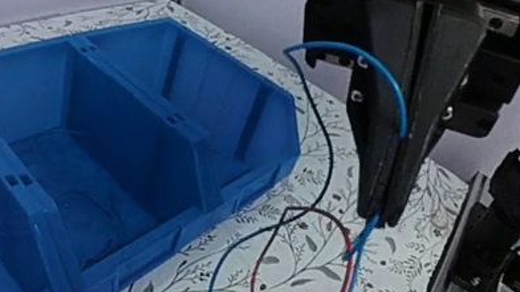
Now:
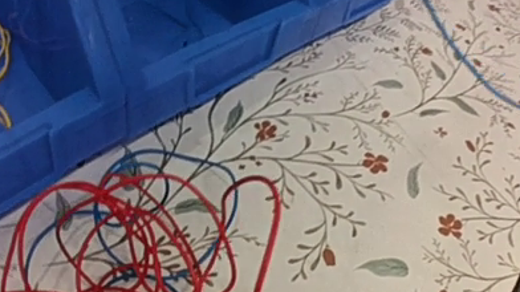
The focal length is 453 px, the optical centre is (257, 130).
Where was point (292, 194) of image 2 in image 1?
out of view
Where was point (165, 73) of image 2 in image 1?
[98, 277]
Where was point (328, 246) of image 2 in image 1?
out of view
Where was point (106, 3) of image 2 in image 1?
[60, 237]
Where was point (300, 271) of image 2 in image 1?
out of view
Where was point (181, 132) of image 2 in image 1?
out of view
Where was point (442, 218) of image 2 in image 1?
out of view
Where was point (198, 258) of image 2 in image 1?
out of view
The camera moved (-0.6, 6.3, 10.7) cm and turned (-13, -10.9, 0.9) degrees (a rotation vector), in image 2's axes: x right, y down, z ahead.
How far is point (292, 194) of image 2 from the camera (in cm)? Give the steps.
Match in image 1: out of view, so can't triangulate
Depth by eye: about 25.7 cm
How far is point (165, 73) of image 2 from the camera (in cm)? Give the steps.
Match in image 1: (98, 277)
Lens distortion: too large to triangulate
Depth by eye: about 22.5 cm
